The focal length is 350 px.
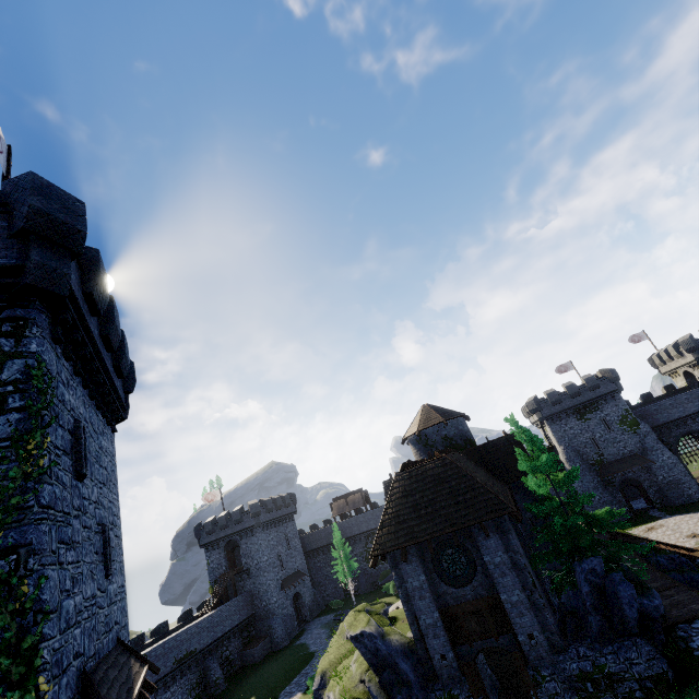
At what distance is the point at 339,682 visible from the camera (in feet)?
57.3

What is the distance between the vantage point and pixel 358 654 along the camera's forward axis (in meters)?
18.4

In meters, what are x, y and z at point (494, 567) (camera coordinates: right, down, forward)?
(6.31, 9.50, 15.23)

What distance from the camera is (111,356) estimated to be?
14.9 m

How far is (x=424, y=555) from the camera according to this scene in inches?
654

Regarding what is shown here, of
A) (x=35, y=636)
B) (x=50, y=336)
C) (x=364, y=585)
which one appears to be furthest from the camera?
(x=364, y=585)

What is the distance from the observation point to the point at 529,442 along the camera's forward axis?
18.6 m

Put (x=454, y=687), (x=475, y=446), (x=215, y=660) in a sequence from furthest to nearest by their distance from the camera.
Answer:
(x=215, y=660), (x=475, y=446), (x=454, y=687)

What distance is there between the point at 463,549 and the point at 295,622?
42750 mm

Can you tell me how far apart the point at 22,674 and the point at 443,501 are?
50.0 ft

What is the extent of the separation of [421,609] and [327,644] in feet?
95.8

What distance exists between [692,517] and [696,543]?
7.98 meters

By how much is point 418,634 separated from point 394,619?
1183 cm

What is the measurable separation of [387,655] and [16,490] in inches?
653

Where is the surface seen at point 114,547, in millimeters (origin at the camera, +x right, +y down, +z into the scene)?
(-8439, 7108, 12531)

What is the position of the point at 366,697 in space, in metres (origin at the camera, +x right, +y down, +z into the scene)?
(0.75, 15.49, 15.56)

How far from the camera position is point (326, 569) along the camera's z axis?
5759 cm

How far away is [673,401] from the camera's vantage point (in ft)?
152

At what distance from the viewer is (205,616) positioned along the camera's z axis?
3938 centimetres

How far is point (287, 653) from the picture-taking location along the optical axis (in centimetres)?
3919

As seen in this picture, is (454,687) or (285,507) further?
(285,507)

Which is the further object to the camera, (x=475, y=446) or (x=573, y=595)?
(x=475, y=446)

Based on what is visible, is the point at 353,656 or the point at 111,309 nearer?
the point at 111,309
